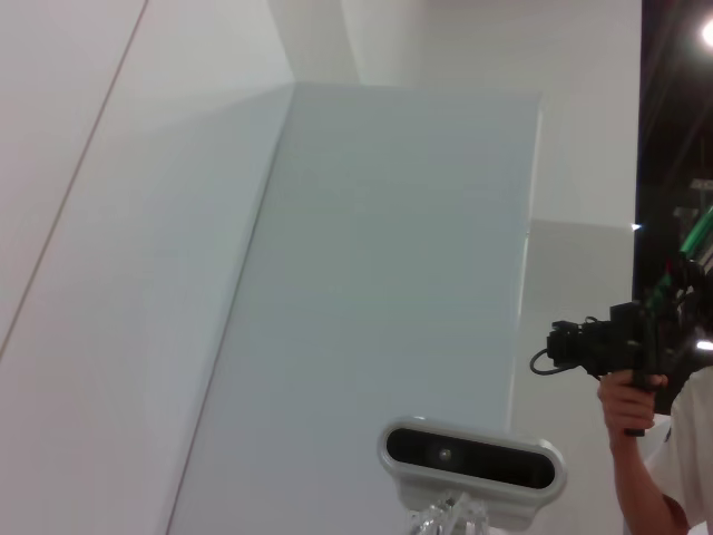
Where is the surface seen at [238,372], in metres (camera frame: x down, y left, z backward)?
(0.132, 0.143, -0.879)

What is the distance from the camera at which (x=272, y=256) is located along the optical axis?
946 millimetres

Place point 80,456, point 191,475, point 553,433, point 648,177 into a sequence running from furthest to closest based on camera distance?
1. point 648,177
2. point 553,433
3. point 191,475
4. point 80,456

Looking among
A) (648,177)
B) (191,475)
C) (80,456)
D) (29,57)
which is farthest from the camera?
(648,177)

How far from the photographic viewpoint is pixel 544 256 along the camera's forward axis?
1994mm

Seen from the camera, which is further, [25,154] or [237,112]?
[237,112]

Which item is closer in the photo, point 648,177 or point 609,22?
point 609,22

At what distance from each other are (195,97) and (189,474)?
0.449 meters

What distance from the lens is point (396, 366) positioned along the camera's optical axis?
860mm

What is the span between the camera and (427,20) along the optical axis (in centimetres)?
242.6

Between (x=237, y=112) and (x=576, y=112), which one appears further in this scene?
(x=576, y=112)

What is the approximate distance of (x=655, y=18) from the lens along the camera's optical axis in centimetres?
385.1

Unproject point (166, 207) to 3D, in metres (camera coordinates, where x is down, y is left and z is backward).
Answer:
(-0.068, 0.197, -0.734)

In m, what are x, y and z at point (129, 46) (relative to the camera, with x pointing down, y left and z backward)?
(-0.211, 0.206, -0.642)

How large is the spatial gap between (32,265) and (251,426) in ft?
1.274

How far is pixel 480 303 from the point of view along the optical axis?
0.884m

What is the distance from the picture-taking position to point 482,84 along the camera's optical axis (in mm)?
2284

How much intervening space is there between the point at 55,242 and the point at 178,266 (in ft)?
0.709

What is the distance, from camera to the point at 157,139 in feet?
2.310

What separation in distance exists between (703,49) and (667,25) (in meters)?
0.248

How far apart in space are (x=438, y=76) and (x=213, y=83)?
1.633 meters

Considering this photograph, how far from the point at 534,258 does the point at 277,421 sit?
1.333 meters

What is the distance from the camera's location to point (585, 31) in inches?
91.63
